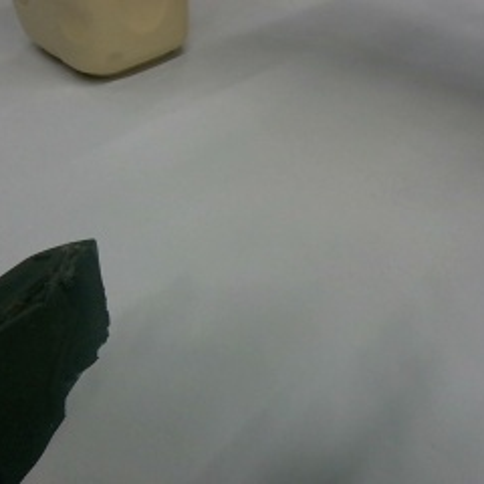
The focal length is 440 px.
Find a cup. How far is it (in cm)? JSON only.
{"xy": [103, 35], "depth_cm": 23.4}
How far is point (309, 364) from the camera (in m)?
0.155
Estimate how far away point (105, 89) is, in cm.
25.3
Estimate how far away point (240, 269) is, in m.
0.179
